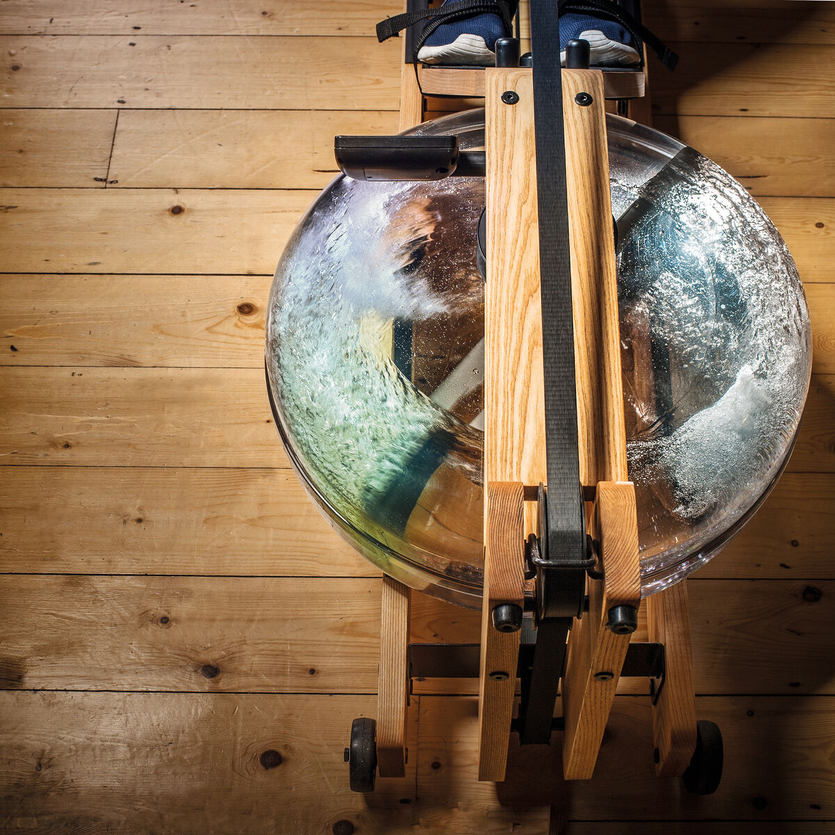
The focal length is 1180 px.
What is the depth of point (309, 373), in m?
1.11
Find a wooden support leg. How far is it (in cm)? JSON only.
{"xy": [491, 637], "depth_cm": 96.3}
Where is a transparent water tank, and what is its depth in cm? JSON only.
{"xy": [429, 331], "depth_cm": 108.9}
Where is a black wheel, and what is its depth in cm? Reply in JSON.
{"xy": [705, 760], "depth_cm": 135.1}
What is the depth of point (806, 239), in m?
1.73
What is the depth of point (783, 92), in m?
1.85
